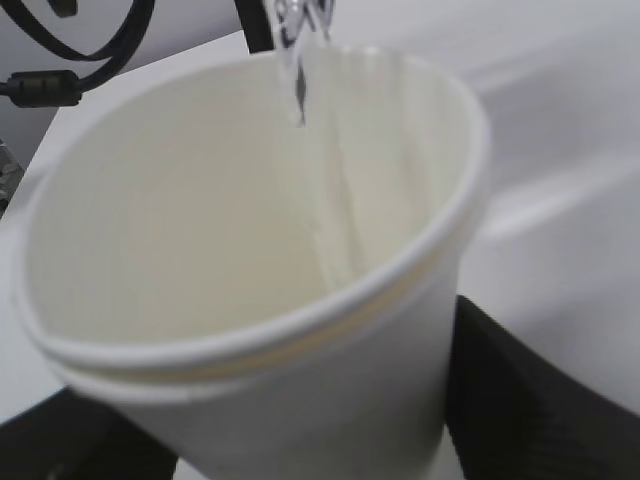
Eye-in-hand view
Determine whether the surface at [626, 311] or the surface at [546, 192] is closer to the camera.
The surface at [626, 311], it seems.
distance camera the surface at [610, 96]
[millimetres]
Roughly 295 mm from the viewpoint.
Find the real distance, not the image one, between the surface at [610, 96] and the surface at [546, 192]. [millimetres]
Around 102 mm, point to point.
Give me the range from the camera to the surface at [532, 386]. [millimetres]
The surface at [532, 386] sits about 74 mm away.
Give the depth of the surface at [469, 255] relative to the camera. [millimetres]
Roughly 221 mm from the viewpoint.
